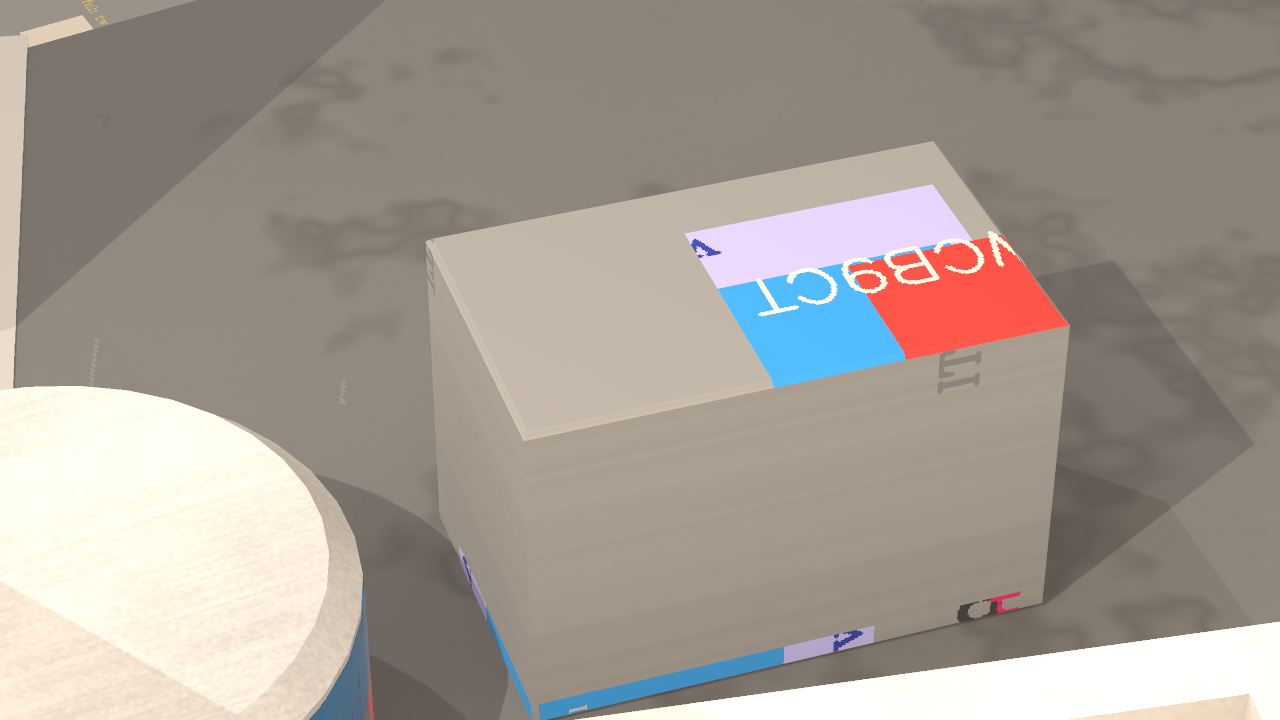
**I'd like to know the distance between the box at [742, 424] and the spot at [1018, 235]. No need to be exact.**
122 millimeters

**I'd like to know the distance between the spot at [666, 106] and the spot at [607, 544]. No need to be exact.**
150 millimeters

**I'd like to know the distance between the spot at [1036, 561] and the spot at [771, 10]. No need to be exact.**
161 millimeters

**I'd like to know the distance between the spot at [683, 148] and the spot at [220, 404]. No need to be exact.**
98 millimeters

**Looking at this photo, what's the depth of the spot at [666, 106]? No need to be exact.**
555 millimeters

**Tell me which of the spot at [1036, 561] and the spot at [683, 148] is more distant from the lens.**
the spot at [683, 148]

